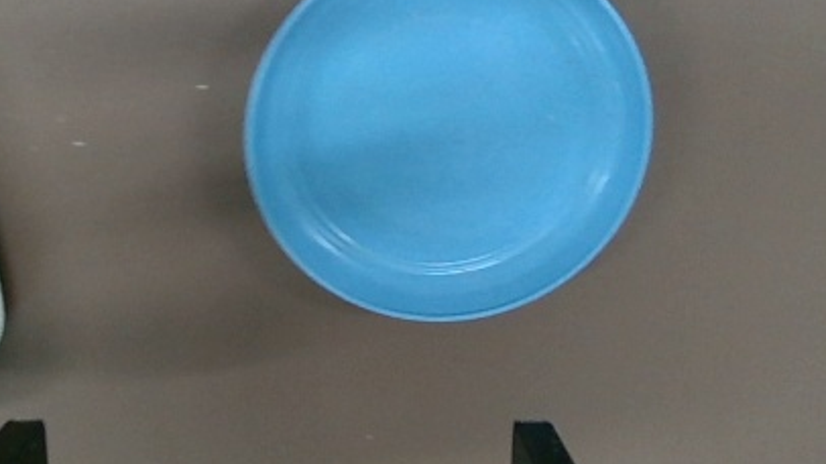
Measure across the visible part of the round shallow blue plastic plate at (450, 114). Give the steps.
True size ≈ 19.7 cm
Opposite edges: (245, 129), (650, 129)
Size in the image = 650 - 245 = 405 px
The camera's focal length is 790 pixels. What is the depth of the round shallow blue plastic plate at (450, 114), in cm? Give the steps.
Depth = focal length · true size / size in the image = 790 · 19.7 / 405 = 38.4 cm
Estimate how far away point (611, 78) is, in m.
0.386
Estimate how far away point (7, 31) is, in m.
0.390
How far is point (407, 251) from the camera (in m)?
0.422
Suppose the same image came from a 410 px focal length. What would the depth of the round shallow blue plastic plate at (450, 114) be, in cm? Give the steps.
Depth = focal length · true size / size in the image = 410 · 19.7 / 405 = 19.9 cm
